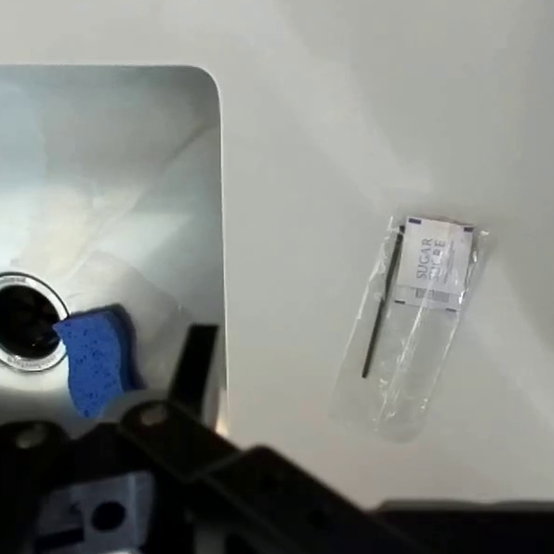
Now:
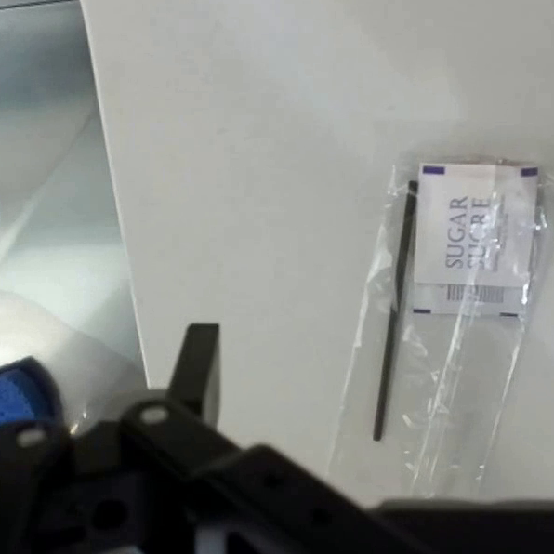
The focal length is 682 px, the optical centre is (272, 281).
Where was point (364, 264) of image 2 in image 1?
[368, 270]
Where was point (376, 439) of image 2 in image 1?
[364, 376]
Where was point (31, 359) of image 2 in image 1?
[118, 305]
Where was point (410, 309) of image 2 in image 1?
[392, 299]
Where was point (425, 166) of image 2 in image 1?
[410, 218]
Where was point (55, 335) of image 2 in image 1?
[140, 289]
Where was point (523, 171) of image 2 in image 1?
[465, 228]
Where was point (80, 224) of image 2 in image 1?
[170, 212]
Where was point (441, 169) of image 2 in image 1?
[419, 221]
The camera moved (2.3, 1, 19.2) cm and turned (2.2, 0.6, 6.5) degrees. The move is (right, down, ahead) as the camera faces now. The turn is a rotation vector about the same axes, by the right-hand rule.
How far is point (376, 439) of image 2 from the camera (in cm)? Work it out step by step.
In image 1: (364, 376)
Lens distortion: small
Corrected for the turn = (364, 376) rotated by (-2.2, -0.6, -6.5) degrees = (369, 392)
Shift in y = 392 − 439 = -47 px
Pixels from centre = 392 − 281 = 111 px
Depth = (focal length × move down − pixels from centre × move ahead) / shift = (682 × 1 − 111 × 19.2) / (-47) = (682 − 2131.2) / (-47) = -1449.2 / (-47) = 30.8 cm
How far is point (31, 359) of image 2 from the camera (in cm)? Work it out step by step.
In image 1: (118, 305)
Lens distortion: small
Corrected for the turn = (118, 305) rotated by (-2.2, -0.6, -6.5) degrees = (115, 349)
Shift in x = 115 − 31 = 84 px
Pixels from centre = 115 − 272 = -157 px
Depth = (focal length × move right − pixels from centre × move ahead) / shift = (682 × 2.3 − (-157) × 19.2) / 84 = (1568.6 − (-3014.4)) / 84 = 4583 / 84 = 54.6 cm
